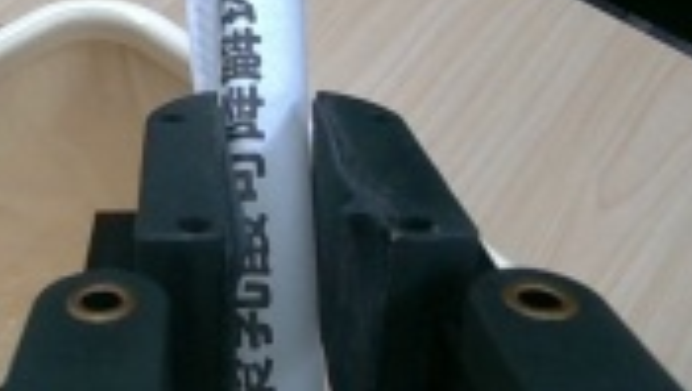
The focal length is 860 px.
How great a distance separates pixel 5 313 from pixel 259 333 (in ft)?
0.681

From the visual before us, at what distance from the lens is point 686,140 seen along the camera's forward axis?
0.452 m

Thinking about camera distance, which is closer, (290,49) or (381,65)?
(290,49)

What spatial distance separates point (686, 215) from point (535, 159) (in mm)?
70

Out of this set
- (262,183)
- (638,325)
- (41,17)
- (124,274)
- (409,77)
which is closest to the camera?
(124,274)

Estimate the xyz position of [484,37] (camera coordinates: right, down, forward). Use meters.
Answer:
(0.071, -0.084, 0.464)

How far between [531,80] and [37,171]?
283mm

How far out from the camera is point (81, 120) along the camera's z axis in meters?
0.240

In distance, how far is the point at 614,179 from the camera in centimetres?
42.8

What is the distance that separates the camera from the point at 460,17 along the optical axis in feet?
1.541

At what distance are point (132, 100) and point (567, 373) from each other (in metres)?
0.191

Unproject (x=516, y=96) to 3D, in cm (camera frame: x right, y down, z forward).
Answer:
(8.2, -5.0, 44.4)

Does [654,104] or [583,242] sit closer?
[583,242]

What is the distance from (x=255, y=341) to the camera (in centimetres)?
9.2

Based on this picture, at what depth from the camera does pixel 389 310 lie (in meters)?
0.080

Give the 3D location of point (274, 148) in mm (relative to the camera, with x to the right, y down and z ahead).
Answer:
(-8, -5, 98)

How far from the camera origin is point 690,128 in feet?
1.500

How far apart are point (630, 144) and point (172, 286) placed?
1.306ft

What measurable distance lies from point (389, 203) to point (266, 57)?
0.093 ft

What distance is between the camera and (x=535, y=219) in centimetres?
40.5

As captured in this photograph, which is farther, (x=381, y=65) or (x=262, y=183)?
(x=381, y=65)

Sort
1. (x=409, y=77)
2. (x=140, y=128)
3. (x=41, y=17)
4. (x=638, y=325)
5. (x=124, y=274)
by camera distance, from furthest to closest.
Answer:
(x=409, y=77) > (x=638, y=325) > (x=140, y=128) > (x=41, y=17) > (x=124, y=274)

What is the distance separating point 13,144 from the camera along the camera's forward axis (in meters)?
0.230
